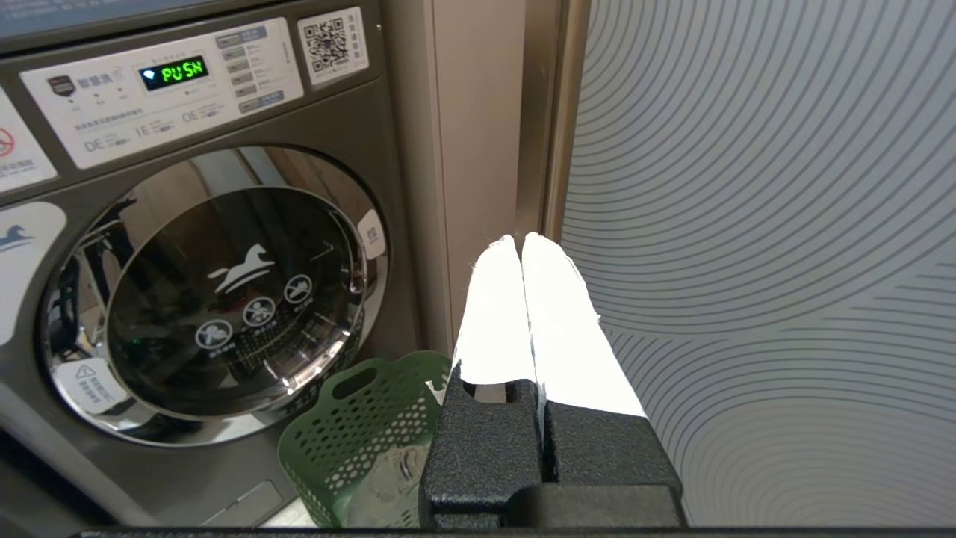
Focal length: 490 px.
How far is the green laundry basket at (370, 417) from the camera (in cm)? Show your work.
Physical span ≈ 38.1 cm
Edge pixels: (296, 488), (439, 353)
Apparent span = sqrt((439 - 296)^2 + (488 - 353)^2) = 197 px
Distance from the camera = focal length * physical span / apparent span = 490 * 38.1 / 197 = 94.8 cm
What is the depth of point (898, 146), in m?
0.361
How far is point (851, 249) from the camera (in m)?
0.416
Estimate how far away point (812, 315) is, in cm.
46.7
